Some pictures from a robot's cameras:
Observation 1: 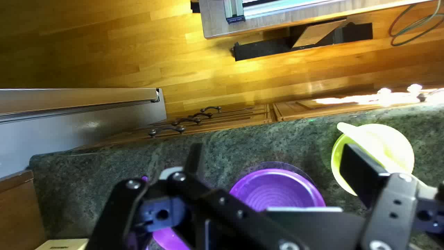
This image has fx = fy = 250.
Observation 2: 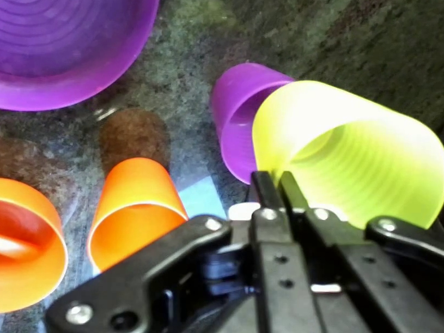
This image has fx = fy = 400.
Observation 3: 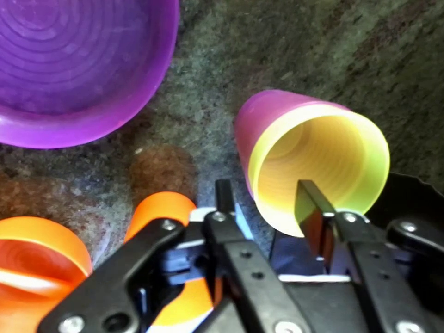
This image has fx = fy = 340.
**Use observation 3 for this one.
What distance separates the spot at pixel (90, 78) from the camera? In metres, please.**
0.24 meters

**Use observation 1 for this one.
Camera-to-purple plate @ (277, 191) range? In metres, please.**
0.47 meters

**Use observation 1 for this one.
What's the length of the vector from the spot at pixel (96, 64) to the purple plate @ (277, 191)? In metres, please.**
1.32 meters

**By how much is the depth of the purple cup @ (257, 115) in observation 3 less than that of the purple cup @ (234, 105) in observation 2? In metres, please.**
0.04 meters

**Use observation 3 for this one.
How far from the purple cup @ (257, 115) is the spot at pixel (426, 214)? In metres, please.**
0.19 meters

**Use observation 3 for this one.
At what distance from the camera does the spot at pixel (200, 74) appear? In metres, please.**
0.25 meters

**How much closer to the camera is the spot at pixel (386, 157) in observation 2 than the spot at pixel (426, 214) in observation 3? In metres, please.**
0.10 meters

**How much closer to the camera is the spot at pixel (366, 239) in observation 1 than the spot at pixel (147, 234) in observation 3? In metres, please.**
0.04 meters

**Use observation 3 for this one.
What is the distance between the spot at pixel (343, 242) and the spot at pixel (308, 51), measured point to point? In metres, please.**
0.19 meters

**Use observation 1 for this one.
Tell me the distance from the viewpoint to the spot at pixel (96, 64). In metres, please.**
1.41 meters

